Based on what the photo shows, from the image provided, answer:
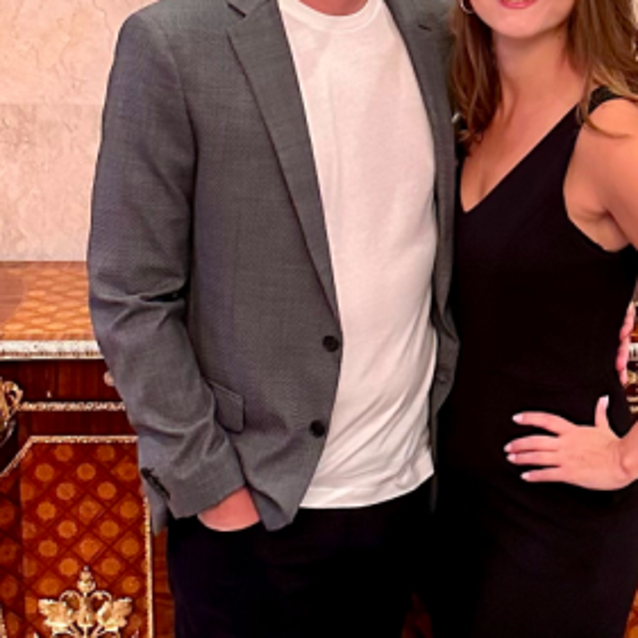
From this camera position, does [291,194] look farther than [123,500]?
No

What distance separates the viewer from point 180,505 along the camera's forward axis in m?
1.95

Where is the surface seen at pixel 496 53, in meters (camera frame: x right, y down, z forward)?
(0.21, -0.31, 1.97)

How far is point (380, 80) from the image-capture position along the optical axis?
1976mm

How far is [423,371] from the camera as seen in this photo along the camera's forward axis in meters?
2.02

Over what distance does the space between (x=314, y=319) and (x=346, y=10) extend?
1.21 feet

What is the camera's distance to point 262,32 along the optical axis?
192cm

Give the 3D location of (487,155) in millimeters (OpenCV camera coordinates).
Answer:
(200, -194, 1982)

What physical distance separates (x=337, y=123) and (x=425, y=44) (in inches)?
6.4

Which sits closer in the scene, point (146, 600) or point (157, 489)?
point (157, 489)

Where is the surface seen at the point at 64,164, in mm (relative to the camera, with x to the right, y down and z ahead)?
(-435, -264, 2900)

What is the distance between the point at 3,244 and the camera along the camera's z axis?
2928 mm

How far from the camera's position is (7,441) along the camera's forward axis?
97.1 inches

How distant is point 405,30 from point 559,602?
708mm

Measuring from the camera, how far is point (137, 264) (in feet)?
6.24

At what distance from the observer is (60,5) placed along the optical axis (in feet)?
9.36

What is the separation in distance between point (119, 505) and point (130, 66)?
0.84m

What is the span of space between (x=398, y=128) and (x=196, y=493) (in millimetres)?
489

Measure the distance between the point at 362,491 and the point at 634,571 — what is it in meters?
0.36

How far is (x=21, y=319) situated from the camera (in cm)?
254
